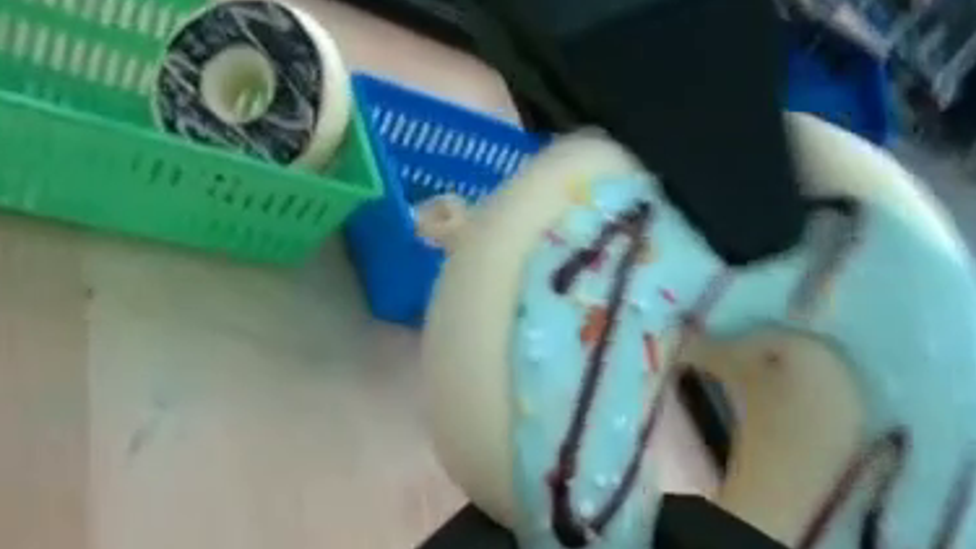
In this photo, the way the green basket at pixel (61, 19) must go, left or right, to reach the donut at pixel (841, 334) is right.
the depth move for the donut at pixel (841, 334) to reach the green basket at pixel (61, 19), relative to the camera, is farther
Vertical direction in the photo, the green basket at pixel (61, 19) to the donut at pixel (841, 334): down.
